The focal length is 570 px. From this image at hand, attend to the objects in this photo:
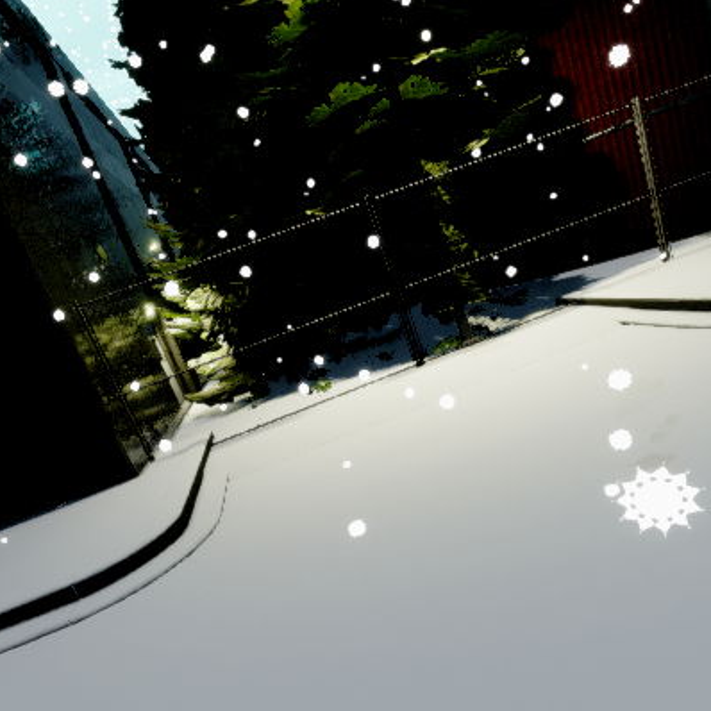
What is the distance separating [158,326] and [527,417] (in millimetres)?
13514

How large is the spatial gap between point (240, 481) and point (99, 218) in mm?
10523

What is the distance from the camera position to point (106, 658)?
14.6ft

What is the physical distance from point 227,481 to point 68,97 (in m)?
14.1

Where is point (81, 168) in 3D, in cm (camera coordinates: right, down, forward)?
(-727, -482, 1590)

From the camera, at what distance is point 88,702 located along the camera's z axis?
3.91 m

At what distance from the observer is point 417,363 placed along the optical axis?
1065cm

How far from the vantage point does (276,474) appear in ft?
25.3

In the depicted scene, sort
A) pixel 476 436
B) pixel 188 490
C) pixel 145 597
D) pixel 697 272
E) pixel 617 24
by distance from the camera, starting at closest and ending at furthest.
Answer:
1. pixel 145 597
2. pixel 476 436
3. pixel 188 490
4. pixel 697 272
5. pixel 617 24

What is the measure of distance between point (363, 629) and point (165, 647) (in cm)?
176

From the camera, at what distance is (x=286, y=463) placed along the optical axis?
8.02m

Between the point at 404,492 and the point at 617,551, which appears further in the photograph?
the point at 404,492

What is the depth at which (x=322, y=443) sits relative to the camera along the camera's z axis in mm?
8447

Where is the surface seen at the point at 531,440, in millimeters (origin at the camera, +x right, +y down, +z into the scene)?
(1815, 902, 5841)

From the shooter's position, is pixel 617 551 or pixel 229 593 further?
pixel 229 593

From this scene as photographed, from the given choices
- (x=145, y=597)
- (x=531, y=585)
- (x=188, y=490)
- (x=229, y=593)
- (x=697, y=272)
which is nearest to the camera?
(x=531, y=585)

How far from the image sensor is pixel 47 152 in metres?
13.2

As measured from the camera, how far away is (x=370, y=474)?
21.3ft

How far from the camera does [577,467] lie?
4.92 meters

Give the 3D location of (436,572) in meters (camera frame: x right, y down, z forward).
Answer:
(0.60, 1.62, 4.06)

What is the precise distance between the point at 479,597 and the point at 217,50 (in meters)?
12.7

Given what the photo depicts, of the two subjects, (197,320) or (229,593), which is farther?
(197,320)

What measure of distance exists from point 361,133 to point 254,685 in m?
9.60
